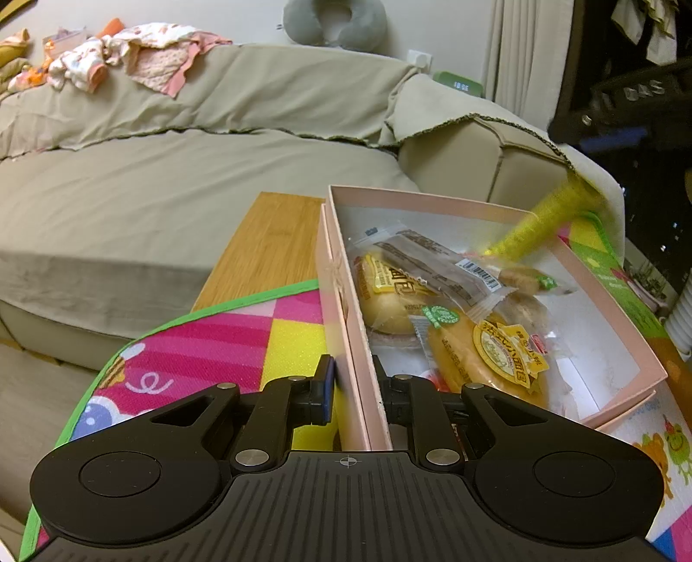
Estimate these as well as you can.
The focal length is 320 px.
From the lens, the point at (282,123) is about 0.834 m away.
The colourful play mat at (242,346) lies at roughly 0.187 m from the camera.
The range from the camera to the grey neck pillow at (335,21) is 0.793 m.
